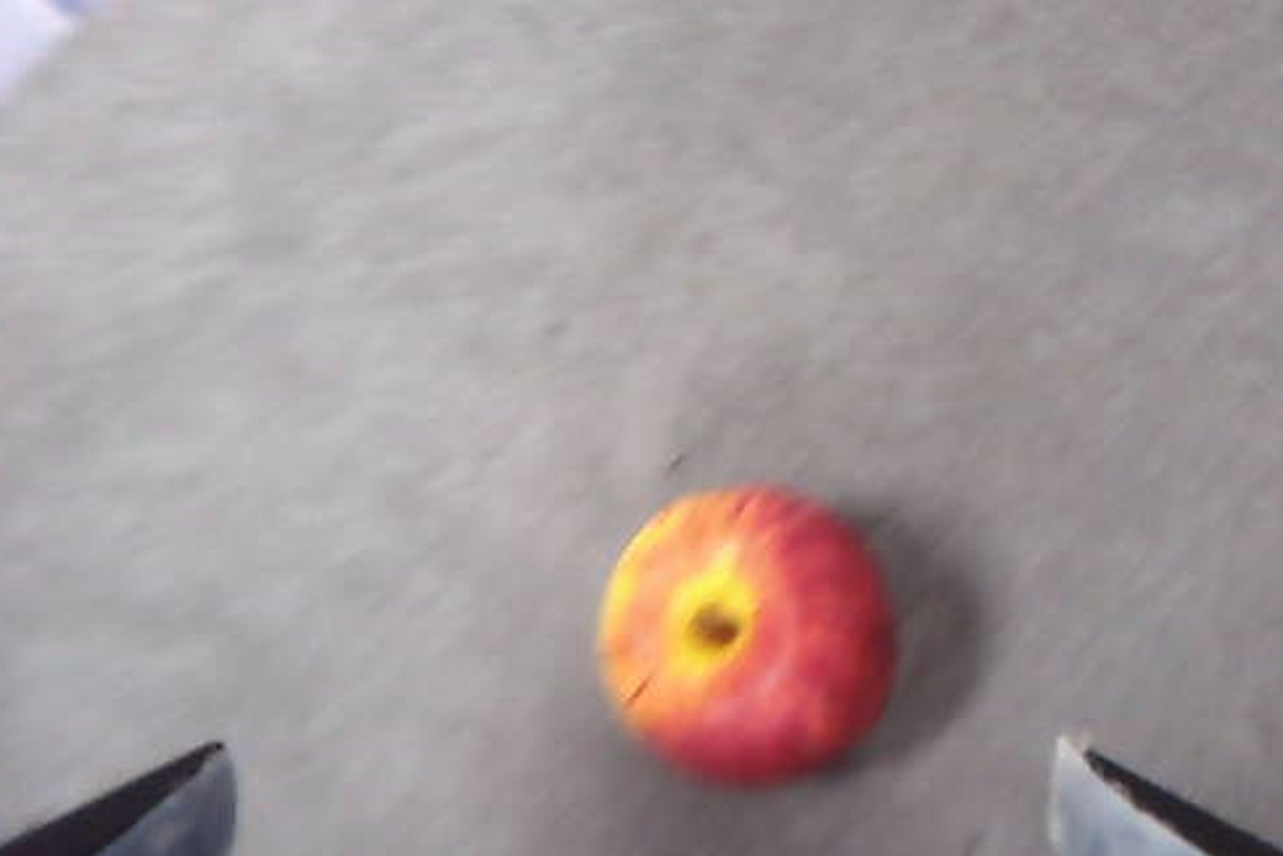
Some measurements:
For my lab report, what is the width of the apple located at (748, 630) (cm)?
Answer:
7.5 centimeters
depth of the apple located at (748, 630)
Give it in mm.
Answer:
289 millimeters
